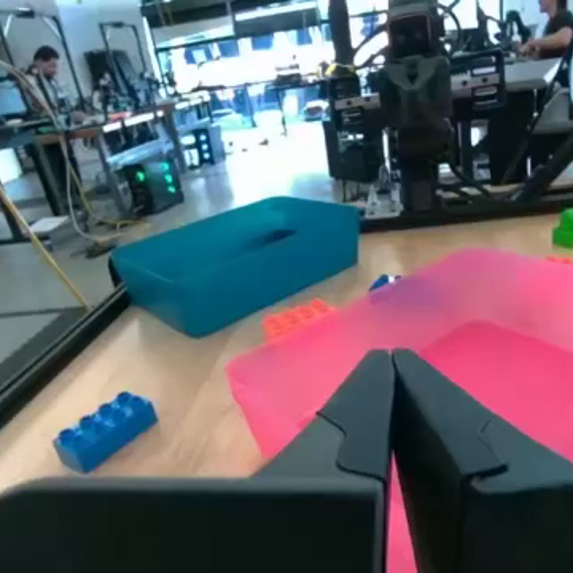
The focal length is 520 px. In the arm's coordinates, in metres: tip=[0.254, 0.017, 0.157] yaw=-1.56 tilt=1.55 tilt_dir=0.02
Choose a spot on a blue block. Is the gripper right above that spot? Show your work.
Blue block: pixel (109, 428)
Going straight down, the gripper lands: below the image
Error right in the image ≈ -0.201 m
Error up in the image ≈ 0.207 m
Image right, in the arm's axes = (cos(yaw), sin(yaw)) = (cos(-1.56), sin(-1.56)) = (0.011, -1.000)
Image up, in the arm's axes = (-sin(yaw), cos(yaw)) = (1.000, 0.011)
Move = error right · image right + error up · image up = -0.201 · (0.011, -1.000) + 0.207 · (1.000, 0.011) = (0.205, 0.203) m
Goal = tip + move = (0.254, 0.017) + (0.205, 0.203) = (0.459, 0.220) m
Length of the move = √(0.205² + 0.203²) = 0.289 m
Lined up (within 0.02 m)? 0.289 ≥ 0.02, so no
